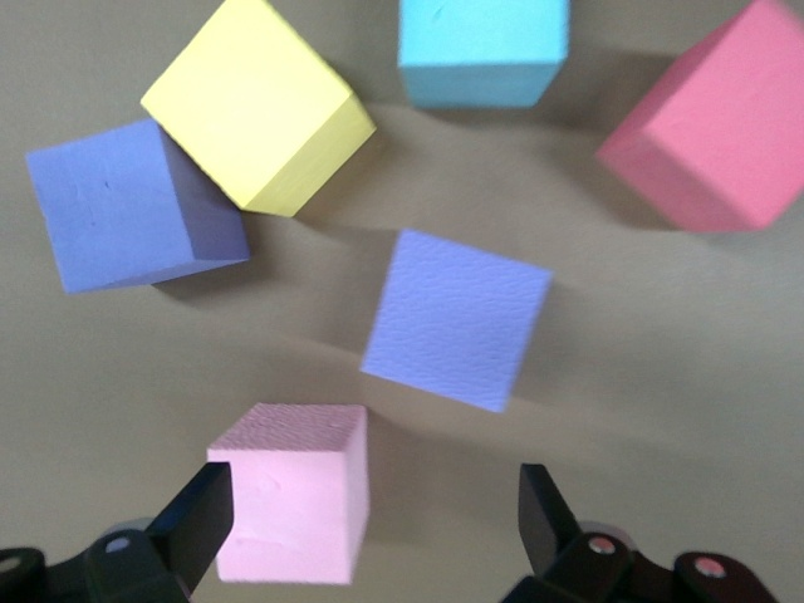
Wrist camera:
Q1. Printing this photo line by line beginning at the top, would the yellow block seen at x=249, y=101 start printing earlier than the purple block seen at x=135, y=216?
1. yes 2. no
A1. 1

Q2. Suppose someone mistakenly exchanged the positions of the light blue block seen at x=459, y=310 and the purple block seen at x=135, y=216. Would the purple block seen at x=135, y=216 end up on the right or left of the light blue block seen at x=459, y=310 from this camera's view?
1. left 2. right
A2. 2

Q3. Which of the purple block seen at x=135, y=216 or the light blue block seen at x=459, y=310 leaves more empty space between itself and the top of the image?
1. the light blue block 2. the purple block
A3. 1

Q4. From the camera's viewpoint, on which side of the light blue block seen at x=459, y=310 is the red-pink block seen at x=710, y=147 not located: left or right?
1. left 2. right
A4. 1

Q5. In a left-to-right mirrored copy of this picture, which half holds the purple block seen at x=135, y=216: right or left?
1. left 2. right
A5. 2

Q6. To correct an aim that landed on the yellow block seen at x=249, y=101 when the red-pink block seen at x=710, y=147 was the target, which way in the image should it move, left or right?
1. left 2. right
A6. 2

